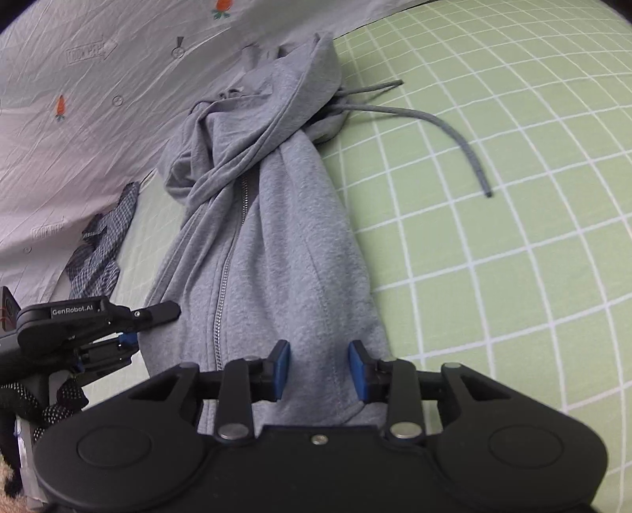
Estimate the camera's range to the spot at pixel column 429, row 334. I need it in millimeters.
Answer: 157
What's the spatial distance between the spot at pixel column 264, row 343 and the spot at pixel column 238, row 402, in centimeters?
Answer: 9.4
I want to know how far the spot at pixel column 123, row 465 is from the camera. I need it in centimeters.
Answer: 3.8
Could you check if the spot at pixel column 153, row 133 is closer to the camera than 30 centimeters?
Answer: no
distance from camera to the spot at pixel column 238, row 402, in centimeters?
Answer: 6.8
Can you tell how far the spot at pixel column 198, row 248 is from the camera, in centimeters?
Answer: 23.4
